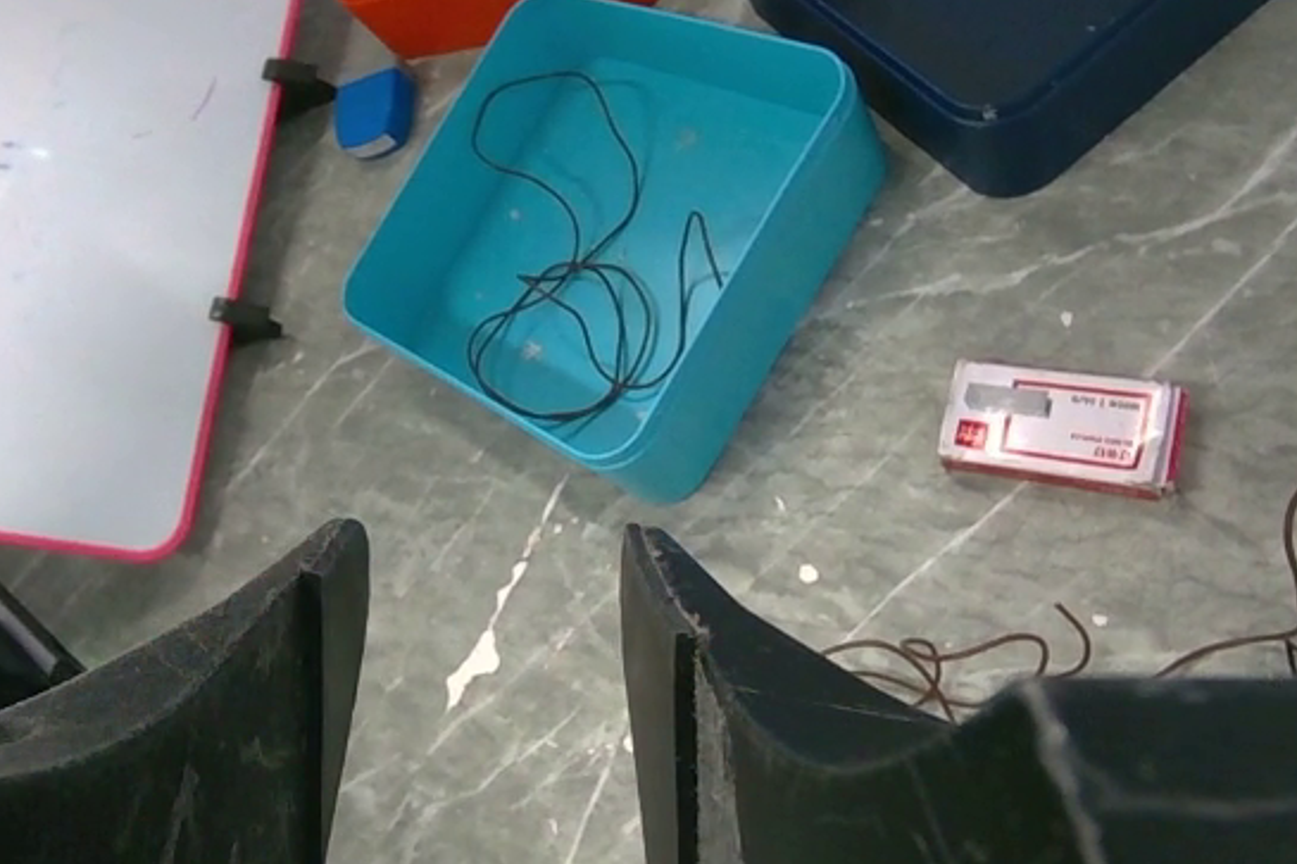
Query: The small red-and-white packet — depth? (in centimeters)
Result: I'd say 34.8 cm.
Query: What's the small red-and-white packet's width? (in centimeters)
Result: Close to 3.9 cm.
Query: Work out how far the teal bin is from the camera's viewpoint. (in centimeters)
Result: 48.1 cm from the camera.
